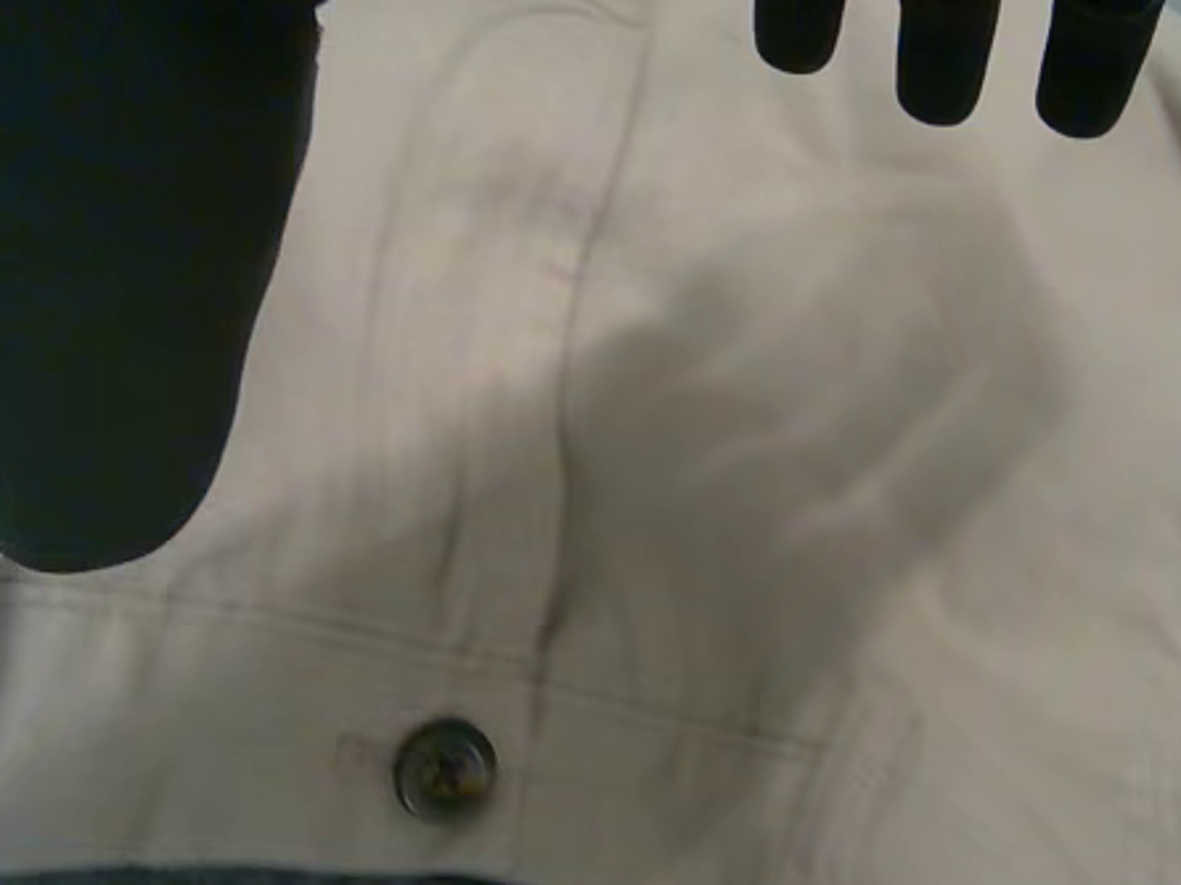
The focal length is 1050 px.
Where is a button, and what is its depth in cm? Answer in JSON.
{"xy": [443, 767], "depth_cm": 17.9}
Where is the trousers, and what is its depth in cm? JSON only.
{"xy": [922, 449], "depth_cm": 24.6}
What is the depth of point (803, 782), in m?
0.20
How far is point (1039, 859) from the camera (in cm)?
21.8
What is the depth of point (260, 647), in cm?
16.7
